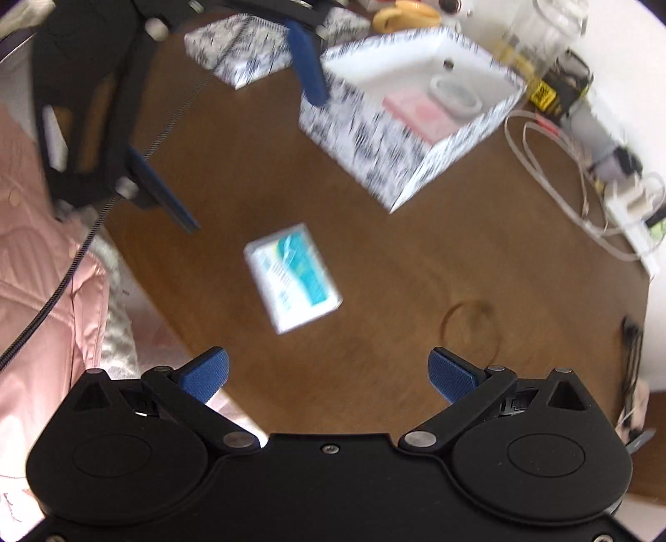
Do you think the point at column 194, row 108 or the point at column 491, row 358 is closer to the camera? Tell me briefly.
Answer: the point at column 491, row 358
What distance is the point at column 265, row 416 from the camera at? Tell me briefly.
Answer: That's 23.2 centimetres.
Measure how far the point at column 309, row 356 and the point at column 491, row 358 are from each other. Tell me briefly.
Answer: approx 18.1 centimetres
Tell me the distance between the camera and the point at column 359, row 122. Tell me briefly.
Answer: Roughly 24.8 centimetres from the viewpoint.
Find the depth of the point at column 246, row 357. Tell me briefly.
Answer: The point at column 246, row 357 sits about 24.5 centimetres away.
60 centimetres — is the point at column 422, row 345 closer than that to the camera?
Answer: Yes.
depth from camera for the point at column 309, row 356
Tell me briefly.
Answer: Looks like 25.2 centimetres.
